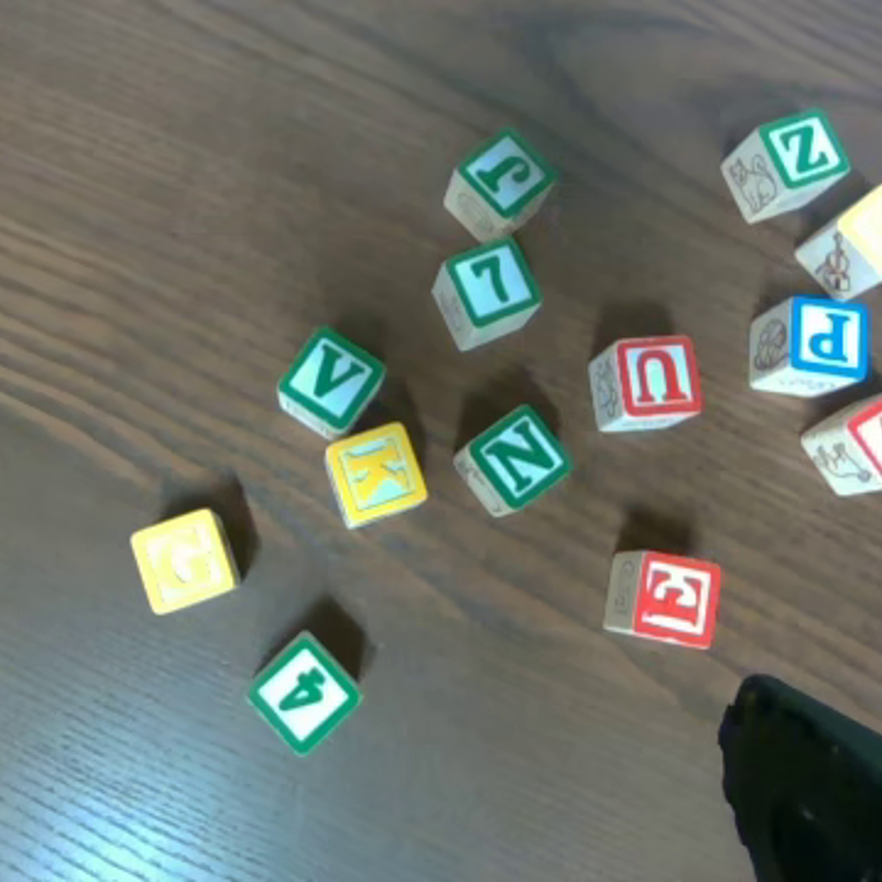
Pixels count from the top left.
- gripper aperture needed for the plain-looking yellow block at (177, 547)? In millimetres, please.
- 33mm.
